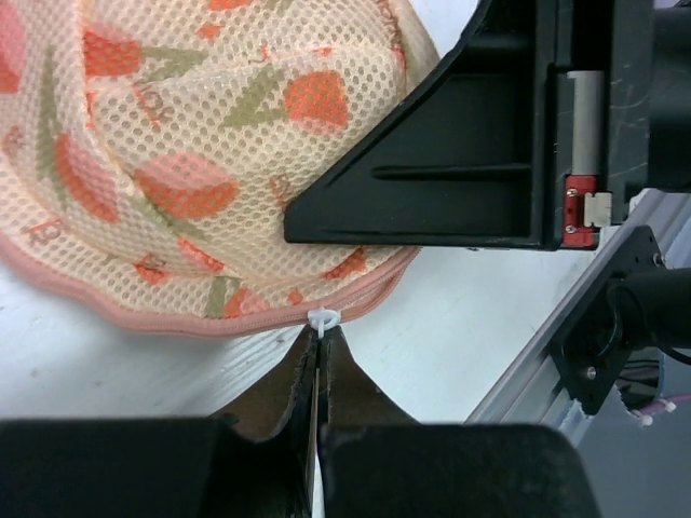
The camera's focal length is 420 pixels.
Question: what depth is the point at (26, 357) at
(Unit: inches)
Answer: about 5.8 inches

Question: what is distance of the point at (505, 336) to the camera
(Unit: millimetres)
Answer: about 290 millimetres

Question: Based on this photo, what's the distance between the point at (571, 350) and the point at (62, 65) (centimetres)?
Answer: about 33.7 centimetres

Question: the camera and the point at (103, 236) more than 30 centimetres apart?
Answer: no

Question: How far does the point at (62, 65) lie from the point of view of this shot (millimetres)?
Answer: about 131 millimetres

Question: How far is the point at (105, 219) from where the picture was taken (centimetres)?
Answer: about 14.2 centimetres

